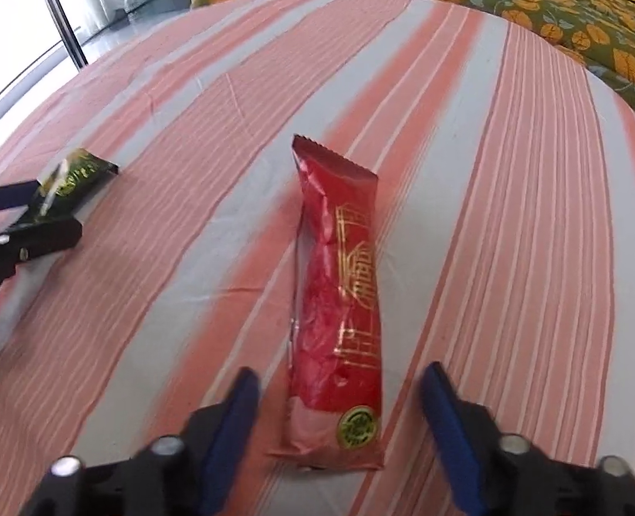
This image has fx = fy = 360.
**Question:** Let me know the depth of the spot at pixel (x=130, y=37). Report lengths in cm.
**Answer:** Looks like 37.8cm.

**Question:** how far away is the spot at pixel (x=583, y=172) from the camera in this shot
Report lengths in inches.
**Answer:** Looks like 6.7in.

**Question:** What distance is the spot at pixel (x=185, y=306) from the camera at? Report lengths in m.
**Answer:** It's roughly 0.147m from the lens.

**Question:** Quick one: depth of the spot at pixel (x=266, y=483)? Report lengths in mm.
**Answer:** The camera is 106mm from the spot at pixel (x=266, y=483).

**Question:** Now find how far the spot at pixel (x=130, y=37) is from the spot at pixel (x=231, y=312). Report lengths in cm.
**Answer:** Roughly 46.1cm in a straight line.

